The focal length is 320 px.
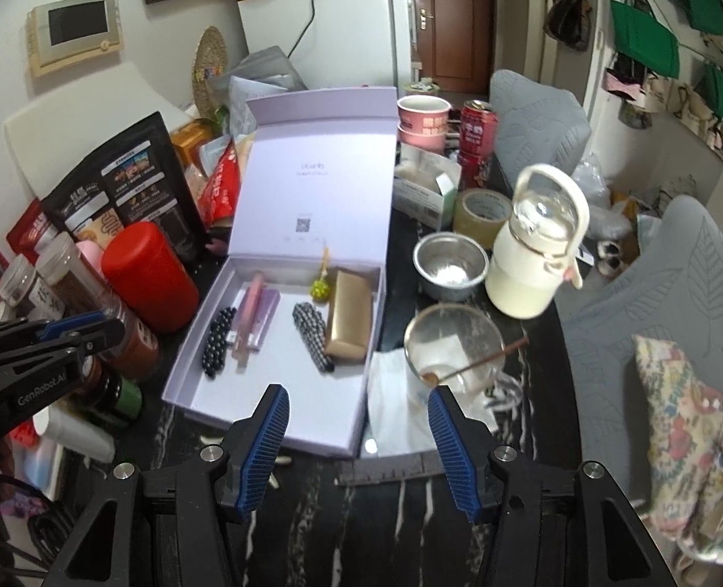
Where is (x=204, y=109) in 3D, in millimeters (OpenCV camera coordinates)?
(-327, -391, 521)

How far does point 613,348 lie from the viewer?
39.1 centimetres

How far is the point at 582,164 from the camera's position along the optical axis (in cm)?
144.7

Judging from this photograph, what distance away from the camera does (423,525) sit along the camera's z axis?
244 millimetres

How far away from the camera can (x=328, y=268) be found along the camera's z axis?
15.63 inches

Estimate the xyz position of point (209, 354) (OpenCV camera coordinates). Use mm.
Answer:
(-188, 74, 353)

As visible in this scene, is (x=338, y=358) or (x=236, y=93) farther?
(x=236, y=93)

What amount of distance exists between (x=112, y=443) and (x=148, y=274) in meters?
0.25

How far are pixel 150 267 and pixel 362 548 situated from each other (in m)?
0.40

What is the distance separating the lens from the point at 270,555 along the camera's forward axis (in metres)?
0.23

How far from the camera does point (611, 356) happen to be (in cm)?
39.0

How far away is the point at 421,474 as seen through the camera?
0.26 metres

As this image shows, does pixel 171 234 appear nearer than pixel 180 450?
No

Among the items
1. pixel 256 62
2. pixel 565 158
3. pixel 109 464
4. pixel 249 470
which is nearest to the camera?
pixel 249 470

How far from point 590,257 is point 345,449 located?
59.14 inches

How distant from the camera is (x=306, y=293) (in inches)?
16.94

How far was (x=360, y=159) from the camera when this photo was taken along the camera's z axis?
15.64 inches

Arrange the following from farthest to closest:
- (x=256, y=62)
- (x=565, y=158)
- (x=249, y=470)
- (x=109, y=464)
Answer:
(x=256, y=62) > (x=565, y=158) > (x=109, y=464) > (x=249, y=470)

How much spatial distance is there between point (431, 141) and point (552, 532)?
55.7 cm

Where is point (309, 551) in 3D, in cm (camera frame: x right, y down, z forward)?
(-5.2, 25.6, 23.3)

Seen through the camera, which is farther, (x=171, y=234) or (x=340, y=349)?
(x=171, y=234)

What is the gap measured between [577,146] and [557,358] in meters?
0.34

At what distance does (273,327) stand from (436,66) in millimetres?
3694
